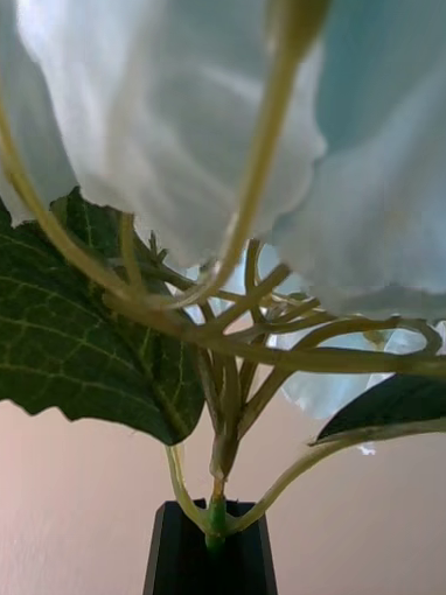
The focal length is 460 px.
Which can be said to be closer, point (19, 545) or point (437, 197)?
point (437, 197)

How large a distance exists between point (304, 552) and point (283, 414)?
4.7cm

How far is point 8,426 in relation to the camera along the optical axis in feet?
0.938

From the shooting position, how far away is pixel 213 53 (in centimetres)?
5.1

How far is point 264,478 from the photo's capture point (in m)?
0.174

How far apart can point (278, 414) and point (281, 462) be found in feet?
0.058

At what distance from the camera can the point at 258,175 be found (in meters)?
0.059

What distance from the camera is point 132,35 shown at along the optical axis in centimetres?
5.1

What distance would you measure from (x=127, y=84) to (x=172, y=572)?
0.084 m

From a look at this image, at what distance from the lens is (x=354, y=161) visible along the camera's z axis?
0.184 feet

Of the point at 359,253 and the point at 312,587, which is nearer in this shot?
the point at 359,253

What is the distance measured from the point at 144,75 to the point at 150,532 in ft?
0.629

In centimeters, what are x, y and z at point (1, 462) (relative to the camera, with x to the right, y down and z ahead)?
(-13.5, 10.1, 27.7)

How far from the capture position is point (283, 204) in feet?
0.200

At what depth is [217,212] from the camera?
2.46 inches

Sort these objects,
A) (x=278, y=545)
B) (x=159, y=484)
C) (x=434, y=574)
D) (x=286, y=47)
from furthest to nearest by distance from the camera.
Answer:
(x=159, y=484), (x=278, y=545), (x=434, y=574), (x=286, y=47)

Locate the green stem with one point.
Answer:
[217,460]

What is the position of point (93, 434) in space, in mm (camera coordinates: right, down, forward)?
(-67, 71, 237)
